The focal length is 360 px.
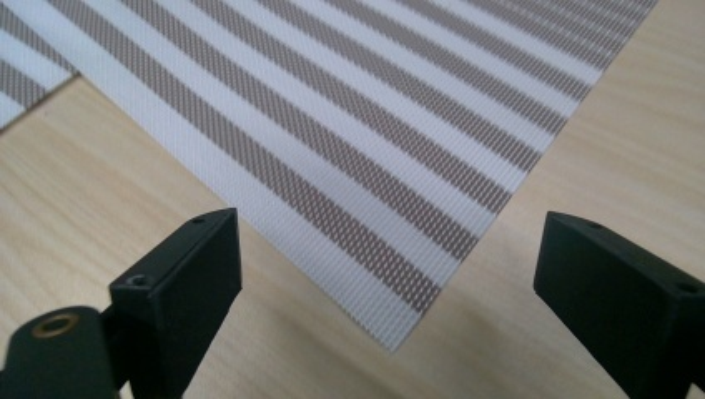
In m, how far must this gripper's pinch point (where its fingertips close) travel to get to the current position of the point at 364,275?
0.021

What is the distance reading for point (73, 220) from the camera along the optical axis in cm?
12.9

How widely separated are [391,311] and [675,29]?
19.2 cm

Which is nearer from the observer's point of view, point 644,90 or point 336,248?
point 336,248

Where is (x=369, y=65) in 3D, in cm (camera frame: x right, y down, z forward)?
(0.8, -6.0, 16.1)

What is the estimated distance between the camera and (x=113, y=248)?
12.5cm

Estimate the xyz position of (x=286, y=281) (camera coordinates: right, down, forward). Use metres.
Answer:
(-0.022, 0.027, 0.120)

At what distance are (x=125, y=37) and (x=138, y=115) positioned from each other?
49 millimetres

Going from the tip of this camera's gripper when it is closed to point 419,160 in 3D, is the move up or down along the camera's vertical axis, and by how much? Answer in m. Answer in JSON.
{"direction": "up", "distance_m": 0.022}

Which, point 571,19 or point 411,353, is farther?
point 571,19

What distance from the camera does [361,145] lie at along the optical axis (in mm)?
143

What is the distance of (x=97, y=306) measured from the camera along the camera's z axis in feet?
0.381

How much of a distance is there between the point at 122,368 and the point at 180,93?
0.124 metres

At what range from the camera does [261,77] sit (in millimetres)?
158

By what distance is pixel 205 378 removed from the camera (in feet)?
0.352

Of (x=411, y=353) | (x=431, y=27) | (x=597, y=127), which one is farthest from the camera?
(x=431, y=27)

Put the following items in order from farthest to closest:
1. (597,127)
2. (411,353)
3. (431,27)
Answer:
(431,27)
(597,127)
(411,353)

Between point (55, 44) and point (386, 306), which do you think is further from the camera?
point (55, 44)

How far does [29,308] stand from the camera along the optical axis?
0.381ft

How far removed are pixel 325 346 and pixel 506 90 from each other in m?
0.127

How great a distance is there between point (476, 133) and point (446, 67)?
1.45 inches

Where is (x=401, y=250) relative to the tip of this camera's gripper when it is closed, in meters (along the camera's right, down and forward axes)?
(0.008, 0.011, 0.013)

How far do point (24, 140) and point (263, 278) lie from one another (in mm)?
115

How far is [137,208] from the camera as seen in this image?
0.430 feet

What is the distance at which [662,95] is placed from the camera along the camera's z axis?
15.4 cm

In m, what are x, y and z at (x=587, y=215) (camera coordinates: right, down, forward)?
(0.086, 0.006, 0.131)

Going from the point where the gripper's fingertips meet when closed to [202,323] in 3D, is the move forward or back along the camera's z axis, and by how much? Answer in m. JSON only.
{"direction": "back", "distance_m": 0.039}
